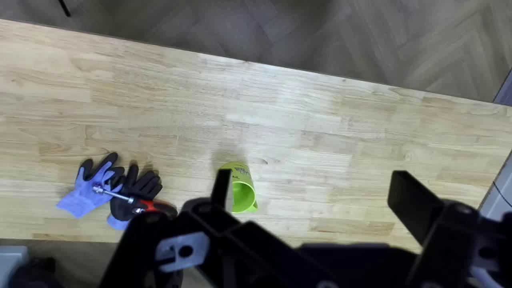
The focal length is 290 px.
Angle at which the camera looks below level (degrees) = 64
